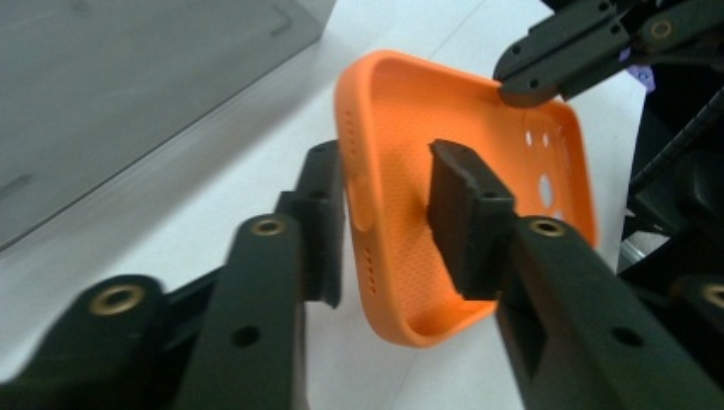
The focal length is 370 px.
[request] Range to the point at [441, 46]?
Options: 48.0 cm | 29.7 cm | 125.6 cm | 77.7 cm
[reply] 29.7 cm
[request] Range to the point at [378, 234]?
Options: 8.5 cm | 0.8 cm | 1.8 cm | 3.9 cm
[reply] 8.5 cm
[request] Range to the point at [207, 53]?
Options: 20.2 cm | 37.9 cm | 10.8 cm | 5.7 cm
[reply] 20.2 cm
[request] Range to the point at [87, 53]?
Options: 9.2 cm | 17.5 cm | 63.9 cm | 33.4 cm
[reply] 17.5 cm
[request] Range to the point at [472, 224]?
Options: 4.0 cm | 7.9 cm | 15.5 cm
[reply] 7.9 cm
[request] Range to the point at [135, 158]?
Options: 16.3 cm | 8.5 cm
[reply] 16.3 cm
